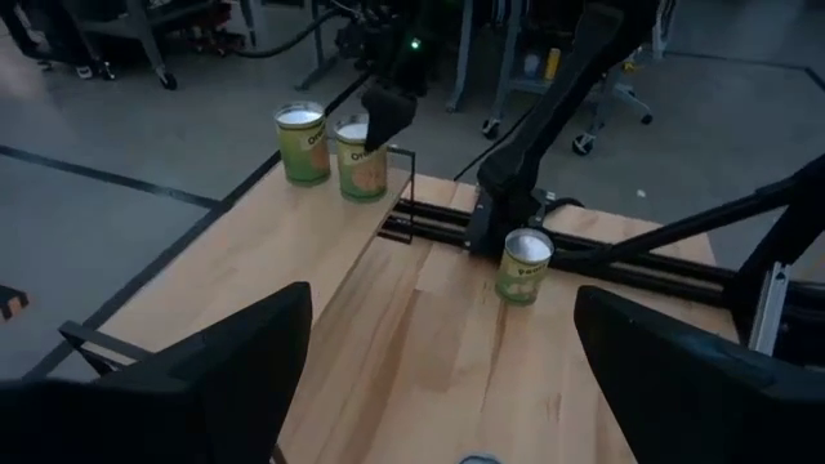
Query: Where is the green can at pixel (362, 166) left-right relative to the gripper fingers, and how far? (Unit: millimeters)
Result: Left 78 mm.
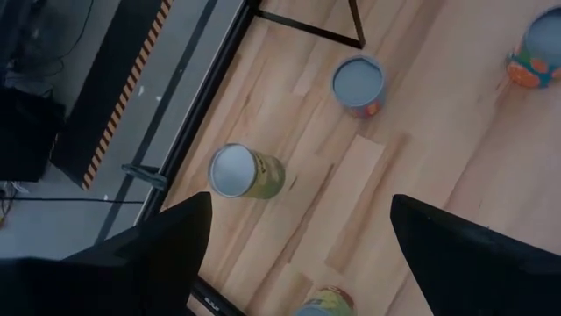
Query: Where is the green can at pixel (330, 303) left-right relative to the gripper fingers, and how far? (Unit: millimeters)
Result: Right 43 mm.
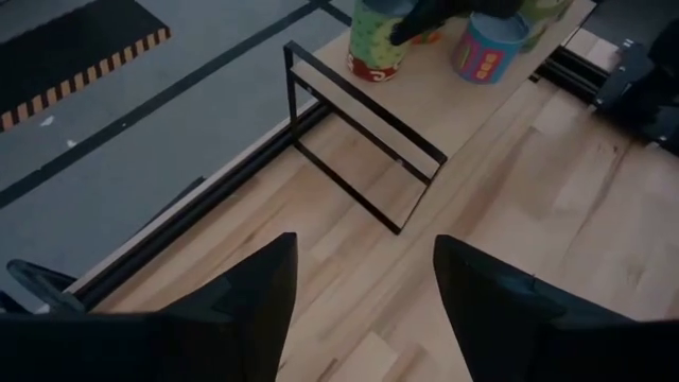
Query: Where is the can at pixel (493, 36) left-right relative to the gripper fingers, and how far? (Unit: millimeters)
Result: Right 143 mm.
